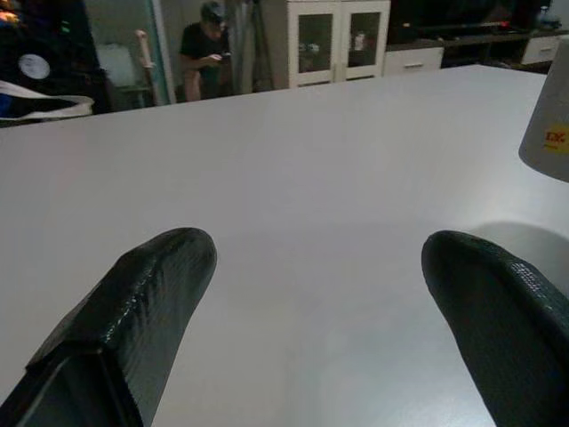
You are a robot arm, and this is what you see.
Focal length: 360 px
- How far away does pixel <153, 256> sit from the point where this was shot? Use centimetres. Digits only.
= 7.5
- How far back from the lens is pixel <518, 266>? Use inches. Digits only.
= 2.9
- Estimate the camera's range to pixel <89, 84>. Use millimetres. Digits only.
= 859
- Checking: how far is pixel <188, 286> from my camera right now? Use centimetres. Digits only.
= 9.1
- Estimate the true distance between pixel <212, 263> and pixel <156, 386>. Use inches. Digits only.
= 1.8
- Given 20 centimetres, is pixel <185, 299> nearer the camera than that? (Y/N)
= Y
